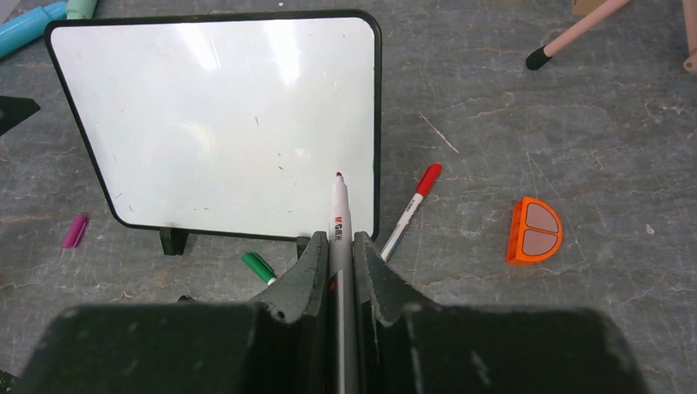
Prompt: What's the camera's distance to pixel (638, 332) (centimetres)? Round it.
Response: 32 cm

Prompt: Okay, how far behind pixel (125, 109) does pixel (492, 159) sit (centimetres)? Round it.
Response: 7 cm

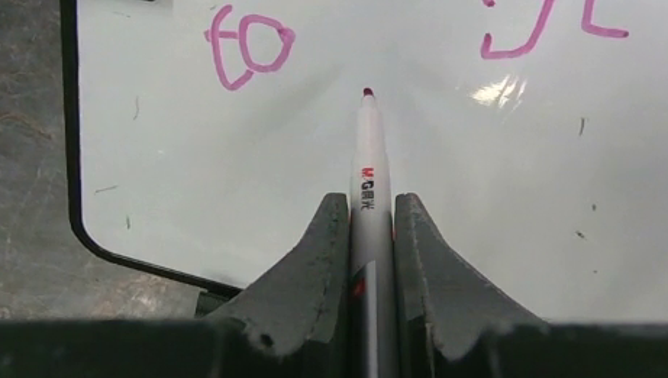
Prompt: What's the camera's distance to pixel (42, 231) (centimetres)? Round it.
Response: 32 cm

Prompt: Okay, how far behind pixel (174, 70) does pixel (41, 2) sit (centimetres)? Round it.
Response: 11 cm

